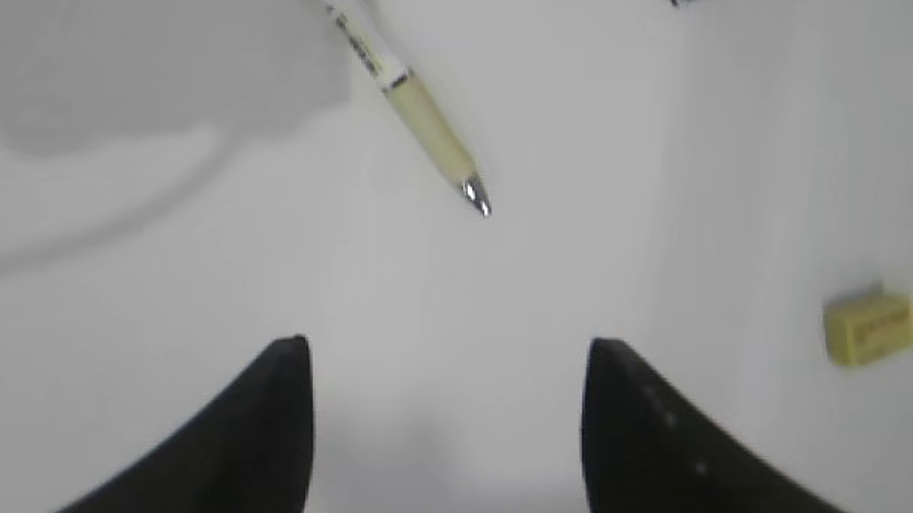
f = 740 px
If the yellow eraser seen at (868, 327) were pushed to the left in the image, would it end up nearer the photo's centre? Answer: yes
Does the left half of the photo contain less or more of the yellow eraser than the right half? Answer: less
